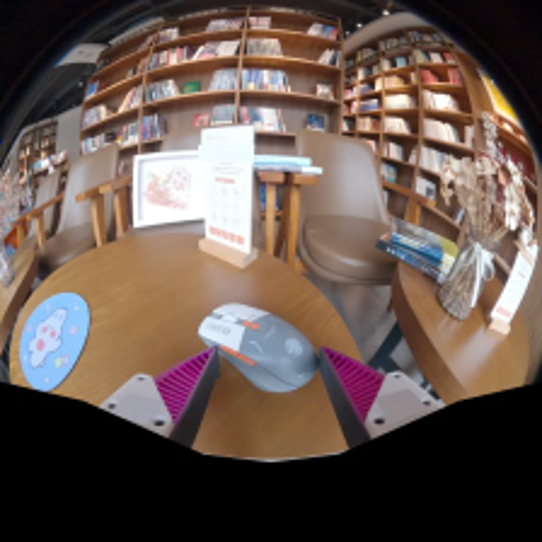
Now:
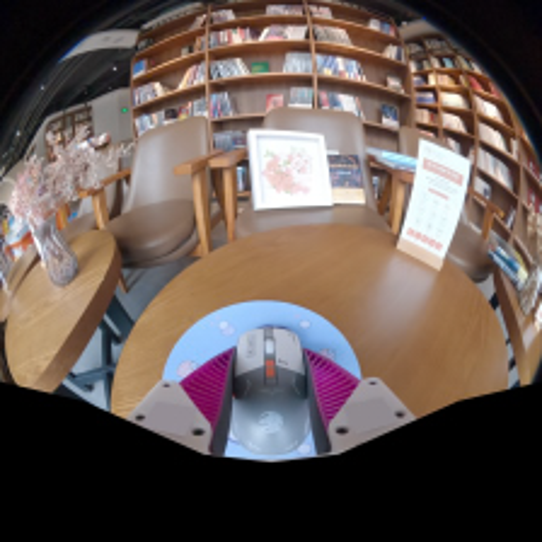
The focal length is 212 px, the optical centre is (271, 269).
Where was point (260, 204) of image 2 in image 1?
[138, 222]
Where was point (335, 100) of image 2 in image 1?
[255, 114]
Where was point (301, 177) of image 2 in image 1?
[179, 194]
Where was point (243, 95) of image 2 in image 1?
[173, 116]
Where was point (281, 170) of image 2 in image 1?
[160, 189]
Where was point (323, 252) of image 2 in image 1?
[125, 258]
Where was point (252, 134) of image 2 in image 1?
[136, 159]
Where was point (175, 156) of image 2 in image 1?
[93, 181]
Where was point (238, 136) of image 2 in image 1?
hidden
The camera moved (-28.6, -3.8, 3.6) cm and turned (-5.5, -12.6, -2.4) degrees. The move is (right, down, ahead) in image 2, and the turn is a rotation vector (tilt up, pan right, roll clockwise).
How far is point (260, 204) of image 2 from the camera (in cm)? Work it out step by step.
Match in image 1: (138, 222)
Lens distortion: too large to triangulate
Estimated depth: about 67.4 cm
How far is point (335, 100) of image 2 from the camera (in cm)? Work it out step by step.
Match in image 1: (255, 114)
Lens distortion: too large to triangulate
Estimated depth: about 119.1 cm
